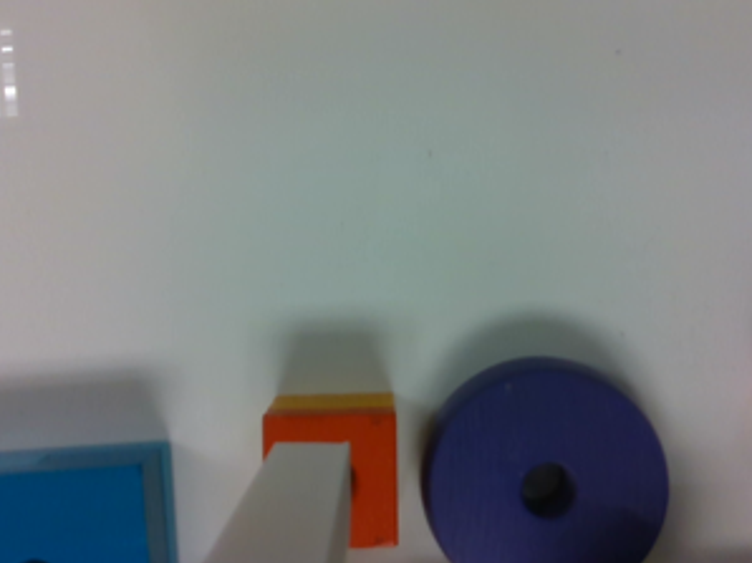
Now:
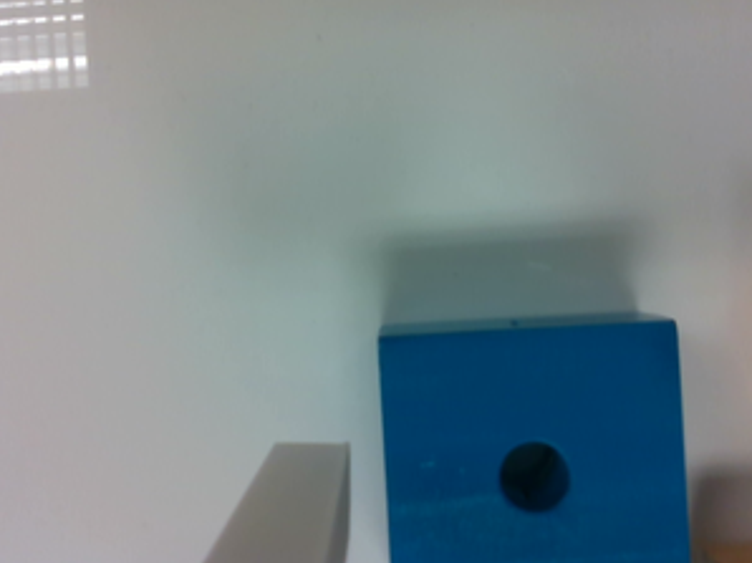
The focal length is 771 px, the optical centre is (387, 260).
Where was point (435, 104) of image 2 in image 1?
[1, 275]
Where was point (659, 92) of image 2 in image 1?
[183, 264]
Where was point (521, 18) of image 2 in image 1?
[69, 206]
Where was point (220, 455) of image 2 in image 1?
out of view
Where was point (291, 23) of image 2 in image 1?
out of view
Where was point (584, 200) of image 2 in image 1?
[124, 352]
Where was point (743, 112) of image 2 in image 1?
[249, 280]
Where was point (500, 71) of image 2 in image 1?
[54, 249]
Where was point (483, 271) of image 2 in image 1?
[43, 410]
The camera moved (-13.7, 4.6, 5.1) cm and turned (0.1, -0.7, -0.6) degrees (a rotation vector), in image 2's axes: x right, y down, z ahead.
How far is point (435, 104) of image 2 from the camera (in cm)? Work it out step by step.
In image 1: (1, 275)
Lens distortion: small
With the camera's turn undone = (1, 275) rotated by (-0.1, 0.7, 0.6) degrees = (13, 272)
Parallax in x = 13 - 435 = -422 px
Pixels from centre = 13 - 387 = -374 px
Depth = (focal length * move right - pixels from centre * move ahead) / parallax = (771 * (-13.7) - (-374) * 5.1) / (-422) = (-10562.7 - (-1907.4)) / (-422) = -8655.3 / (-422) = 20.5 cm
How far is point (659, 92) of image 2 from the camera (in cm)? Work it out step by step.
In image 1: (183, 264)
Lens distortion: small
With the camera's turn undone = (183, 264) rotated by (-0.1, 0.7, 0.6) degrees = (193, 263)
Parallax in x = 193 - 659 = -466 px
Pixels from centre = 193 - 387 = -194 px
Depth = (focal length * move right - pixels from centre * move ahead) / parallax = (771 * (-13.7) - (-194) * 5.1) / (-466) = (-10562.7 - (-989.4)) / (-466) = -9573.3 / (-466) = 20.5 cm
